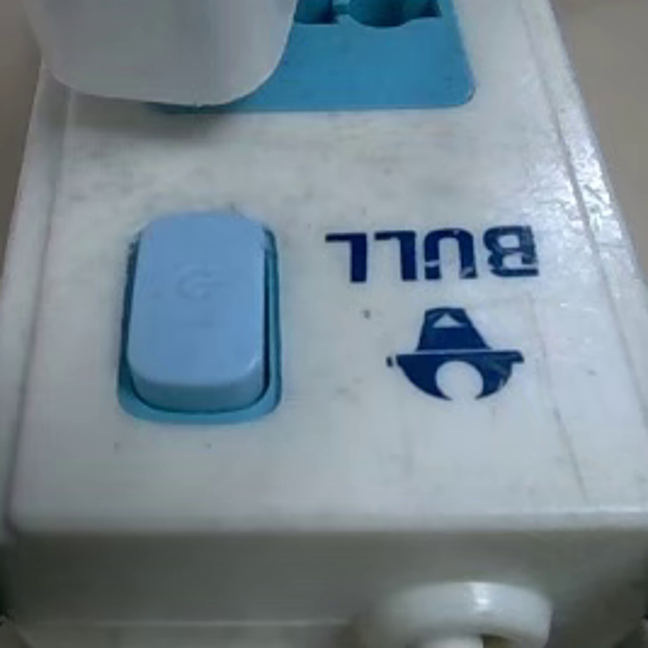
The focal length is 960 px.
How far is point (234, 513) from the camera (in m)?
0.071
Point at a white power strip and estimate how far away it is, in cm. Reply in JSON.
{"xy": [418, 501], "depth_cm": 7.0}
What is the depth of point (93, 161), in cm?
9.2
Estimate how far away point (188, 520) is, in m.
0.070
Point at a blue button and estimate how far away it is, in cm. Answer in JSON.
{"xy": [197, 290], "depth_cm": 7.9}
